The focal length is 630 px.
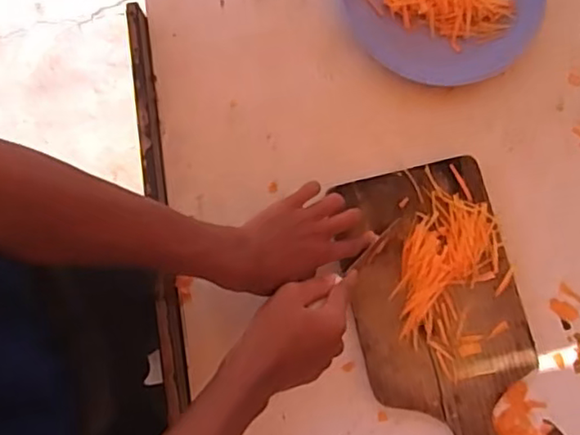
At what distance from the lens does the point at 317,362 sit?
554 mm

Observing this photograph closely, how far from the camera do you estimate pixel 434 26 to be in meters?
0.68

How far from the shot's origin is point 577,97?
68.9 centimetres

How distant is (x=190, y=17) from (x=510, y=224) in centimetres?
41.6

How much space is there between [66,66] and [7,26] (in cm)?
22.5

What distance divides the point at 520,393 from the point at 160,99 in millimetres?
486

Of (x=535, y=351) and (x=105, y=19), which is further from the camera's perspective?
(x=105, y=19)

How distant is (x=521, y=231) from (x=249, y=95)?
1.073ft

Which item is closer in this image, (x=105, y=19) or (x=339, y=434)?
(x=339, y=434)

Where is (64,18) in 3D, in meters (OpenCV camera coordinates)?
(-0.549, -0.483, 1.479)

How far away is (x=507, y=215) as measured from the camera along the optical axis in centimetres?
67.1

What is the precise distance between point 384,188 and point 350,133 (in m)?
0.07

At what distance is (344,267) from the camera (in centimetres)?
62.4

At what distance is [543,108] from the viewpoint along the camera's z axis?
686 millimetres

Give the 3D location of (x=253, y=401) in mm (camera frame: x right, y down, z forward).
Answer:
(-28, 139, 495)

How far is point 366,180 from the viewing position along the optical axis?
66.1 centimetres

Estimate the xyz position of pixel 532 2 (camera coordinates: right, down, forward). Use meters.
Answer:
(0.268, -0.238, 0.672)

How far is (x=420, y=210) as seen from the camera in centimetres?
65.5

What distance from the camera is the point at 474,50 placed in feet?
2.23

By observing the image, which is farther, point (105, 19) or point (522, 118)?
point (105, 19)

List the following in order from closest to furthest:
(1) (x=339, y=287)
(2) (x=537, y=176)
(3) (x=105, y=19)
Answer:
(1) (x=339, y=287) < (2) (x=537, y=176) < (3) (x=105, y=19)

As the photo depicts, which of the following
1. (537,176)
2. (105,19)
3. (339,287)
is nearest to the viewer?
(339,287)

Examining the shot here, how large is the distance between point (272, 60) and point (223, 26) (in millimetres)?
67
